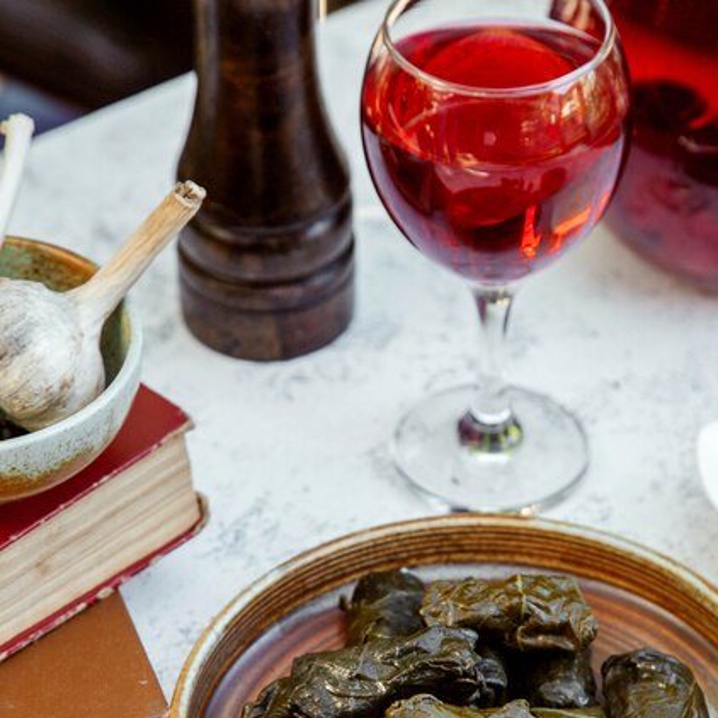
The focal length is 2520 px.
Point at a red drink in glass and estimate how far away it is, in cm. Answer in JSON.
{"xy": [492, 145], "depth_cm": 86.3}
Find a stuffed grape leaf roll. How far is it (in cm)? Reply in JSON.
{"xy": [383, 678], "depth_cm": 81.1}
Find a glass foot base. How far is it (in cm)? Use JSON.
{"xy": [487, 468], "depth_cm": 97.1}
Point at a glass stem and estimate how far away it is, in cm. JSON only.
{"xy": [490, 383], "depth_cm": 96.7}
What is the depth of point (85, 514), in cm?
86.0
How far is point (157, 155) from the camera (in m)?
1.137
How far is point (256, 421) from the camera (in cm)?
99.6
